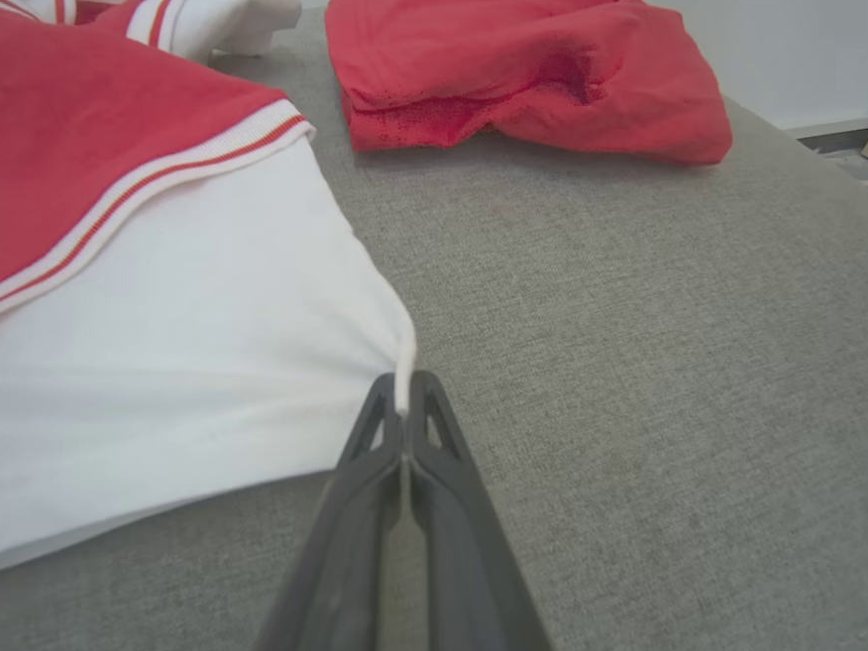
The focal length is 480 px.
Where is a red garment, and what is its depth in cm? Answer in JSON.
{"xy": [552, 60], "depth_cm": 16.6}
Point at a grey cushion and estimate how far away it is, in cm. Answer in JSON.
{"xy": [750, 382], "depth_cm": 13.9}
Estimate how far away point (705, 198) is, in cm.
18.6
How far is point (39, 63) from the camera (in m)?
0.166
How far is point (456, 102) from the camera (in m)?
0.173
